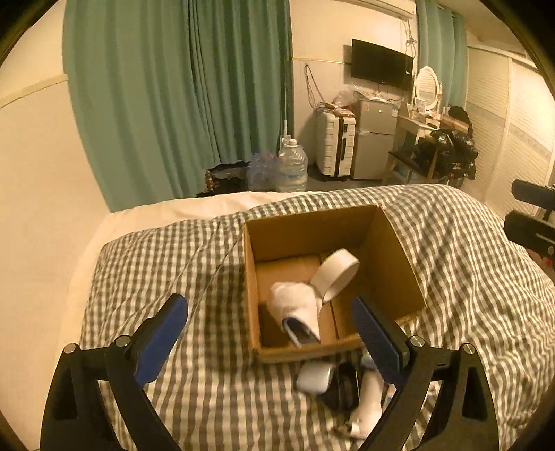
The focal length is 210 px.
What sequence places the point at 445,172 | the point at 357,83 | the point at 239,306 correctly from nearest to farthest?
the point at 239,306 < the point at 445,172 < the point at 357,83

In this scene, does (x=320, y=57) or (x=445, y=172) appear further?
(x=320, y=57)

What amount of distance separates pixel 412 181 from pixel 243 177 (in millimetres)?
1653

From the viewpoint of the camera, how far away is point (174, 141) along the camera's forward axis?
1283mm

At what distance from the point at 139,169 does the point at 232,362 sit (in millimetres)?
1006

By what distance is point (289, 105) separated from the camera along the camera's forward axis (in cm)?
180.4

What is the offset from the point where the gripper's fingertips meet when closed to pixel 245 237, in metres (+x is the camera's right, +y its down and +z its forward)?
(-0.033, -0.036, 0.158)

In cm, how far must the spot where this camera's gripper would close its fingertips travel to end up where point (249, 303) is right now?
10.9

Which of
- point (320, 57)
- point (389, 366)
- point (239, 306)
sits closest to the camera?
point (389, 366)

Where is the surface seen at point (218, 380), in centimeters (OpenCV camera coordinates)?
(-6.7, 18.9, 23.2)

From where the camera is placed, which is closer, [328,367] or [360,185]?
[328,367]

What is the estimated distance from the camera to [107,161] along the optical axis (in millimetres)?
641

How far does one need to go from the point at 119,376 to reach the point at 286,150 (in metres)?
1.643

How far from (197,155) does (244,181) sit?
49.6cm

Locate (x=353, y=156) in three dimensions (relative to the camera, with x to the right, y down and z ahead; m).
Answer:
(0.780, -0.753, 1.772)

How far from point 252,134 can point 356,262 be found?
81.83 inches

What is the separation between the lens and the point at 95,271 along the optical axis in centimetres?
41.8

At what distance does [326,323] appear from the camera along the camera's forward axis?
1.006ft

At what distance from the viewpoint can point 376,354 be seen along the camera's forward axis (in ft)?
0.254

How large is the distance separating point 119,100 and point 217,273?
93.5 cm

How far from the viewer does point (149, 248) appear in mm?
399

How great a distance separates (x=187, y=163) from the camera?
1479mm

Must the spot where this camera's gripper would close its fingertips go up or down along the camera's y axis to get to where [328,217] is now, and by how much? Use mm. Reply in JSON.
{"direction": "up", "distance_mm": 67}

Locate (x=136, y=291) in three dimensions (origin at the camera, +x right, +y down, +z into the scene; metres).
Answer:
(-0.248, 0.100, 0.334)

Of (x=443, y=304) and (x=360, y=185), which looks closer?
(x=443, y=304)

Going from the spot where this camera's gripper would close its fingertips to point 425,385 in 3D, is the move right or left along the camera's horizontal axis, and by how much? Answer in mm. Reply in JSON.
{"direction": "right", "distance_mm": 50}

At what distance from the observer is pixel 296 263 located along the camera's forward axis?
1.237 feet
